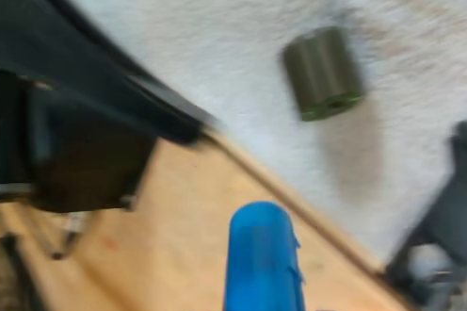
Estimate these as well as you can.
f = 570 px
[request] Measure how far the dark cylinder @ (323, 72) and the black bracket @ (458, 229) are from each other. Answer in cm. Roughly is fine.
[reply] 11 centimetres
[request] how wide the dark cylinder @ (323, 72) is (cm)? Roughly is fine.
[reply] 4 centimetres
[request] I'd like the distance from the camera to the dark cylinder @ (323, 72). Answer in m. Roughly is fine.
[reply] 0.32 metres
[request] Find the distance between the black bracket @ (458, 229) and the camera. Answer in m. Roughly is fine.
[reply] 0.29 metres
